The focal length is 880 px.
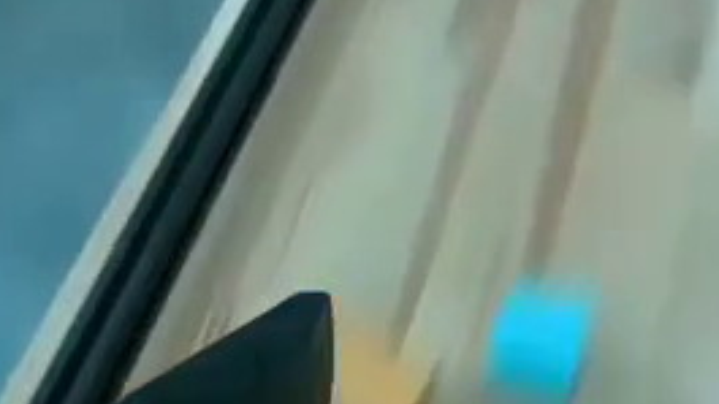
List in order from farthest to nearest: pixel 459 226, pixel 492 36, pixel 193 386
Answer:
pixel 492 36 → pixel 459 226 → pixel 193 386

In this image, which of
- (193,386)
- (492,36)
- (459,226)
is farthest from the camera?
(492,36)

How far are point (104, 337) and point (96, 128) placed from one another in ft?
4.370

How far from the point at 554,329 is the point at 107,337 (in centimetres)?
16.5

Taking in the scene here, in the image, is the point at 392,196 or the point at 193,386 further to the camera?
the point at 392,196

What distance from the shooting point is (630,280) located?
319 millimetres

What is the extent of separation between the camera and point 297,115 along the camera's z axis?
39.3cm

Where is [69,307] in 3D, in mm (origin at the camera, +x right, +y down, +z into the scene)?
(-108, 40, 349)

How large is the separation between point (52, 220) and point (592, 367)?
134.8 centimetres

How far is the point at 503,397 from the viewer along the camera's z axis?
308mm

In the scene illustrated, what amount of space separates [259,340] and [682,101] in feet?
1.005

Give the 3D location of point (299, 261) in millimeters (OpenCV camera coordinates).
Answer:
(-22, 23, 355)

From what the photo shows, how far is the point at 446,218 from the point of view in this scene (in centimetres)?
35.1

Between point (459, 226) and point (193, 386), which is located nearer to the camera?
point (193, 386)

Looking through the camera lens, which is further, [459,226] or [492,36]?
[492,36]

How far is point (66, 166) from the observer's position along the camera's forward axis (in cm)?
157.7

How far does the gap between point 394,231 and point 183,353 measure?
92mm

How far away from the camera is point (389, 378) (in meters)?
0.305

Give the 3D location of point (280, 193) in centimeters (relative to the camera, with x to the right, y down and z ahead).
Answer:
(-3.1, -0.3, 37.3)

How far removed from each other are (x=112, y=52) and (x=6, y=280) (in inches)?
18.44

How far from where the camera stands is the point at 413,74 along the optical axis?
0.392m

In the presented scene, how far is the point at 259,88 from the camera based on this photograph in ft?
1.319

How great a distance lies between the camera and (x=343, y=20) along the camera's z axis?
1.369 ft
